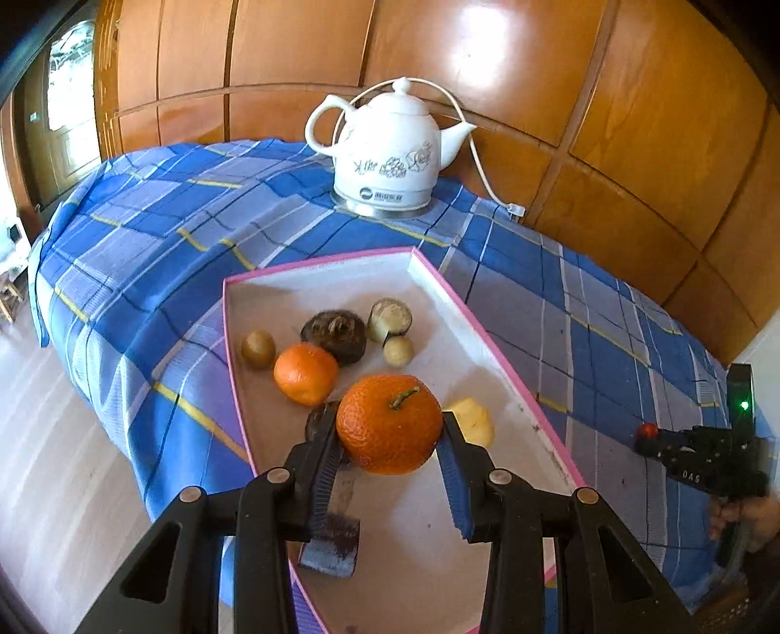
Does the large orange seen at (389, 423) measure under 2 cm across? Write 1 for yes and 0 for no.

0

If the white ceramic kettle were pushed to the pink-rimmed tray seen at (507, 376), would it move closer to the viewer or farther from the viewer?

Closer

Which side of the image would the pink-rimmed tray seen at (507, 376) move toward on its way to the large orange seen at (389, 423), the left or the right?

Left

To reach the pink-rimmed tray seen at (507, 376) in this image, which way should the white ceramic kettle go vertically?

Down

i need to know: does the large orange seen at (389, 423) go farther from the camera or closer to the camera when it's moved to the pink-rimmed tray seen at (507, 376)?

Farther

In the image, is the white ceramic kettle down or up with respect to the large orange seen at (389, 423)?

Up

